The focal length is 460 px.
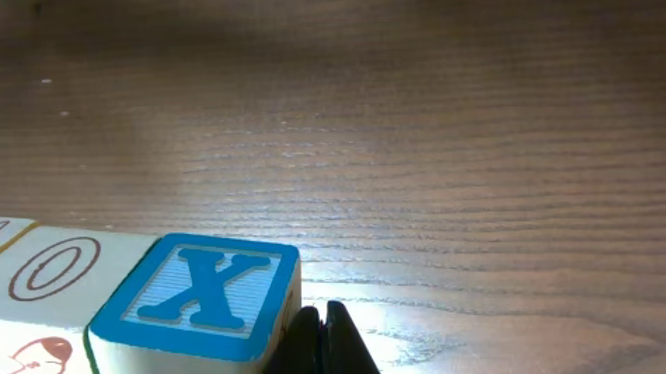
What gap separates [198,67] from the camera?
8.01 inches

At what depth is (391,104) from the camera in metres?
0.20

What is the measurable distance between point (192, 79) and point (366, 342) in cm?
14.5

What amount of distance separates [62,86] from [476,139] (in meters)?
0.19

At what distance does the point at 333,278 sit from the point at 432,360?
0.192ft

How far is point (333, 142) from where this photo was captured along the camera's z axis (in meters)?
0.20

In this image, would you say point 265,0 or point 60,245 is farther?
point 265,0

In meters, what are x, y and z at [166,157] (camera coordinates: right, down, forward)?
(-0.079, -0.014, 0.209)

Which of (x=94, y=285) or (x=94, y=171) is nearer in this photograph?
(x=94, y=285)

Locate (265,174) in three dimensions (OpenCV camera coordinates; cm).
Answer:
(-3.1, -0.6, 20.7)

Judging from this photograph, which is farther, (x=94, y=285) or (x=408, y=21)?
(x=408, y=21)

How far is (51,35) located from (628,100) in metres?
0.26

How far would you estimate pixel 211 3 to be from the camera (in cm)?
20.0

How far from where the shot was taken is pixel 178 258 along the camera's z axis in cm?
9.7

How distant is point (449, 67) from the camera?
0.20 m

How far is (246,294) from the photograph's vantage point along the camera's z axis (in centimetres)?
8.8

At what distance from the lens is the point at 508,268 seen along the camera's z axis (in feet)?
0.67

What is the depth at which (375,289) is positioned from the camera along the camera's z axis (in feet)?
0.68

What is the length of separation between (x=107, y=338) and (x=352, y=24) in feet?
0.52

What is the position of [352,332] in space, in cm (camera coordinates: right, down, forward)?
(0.3, 2.5, 8.0)

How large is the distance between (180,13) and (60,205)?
0.11m
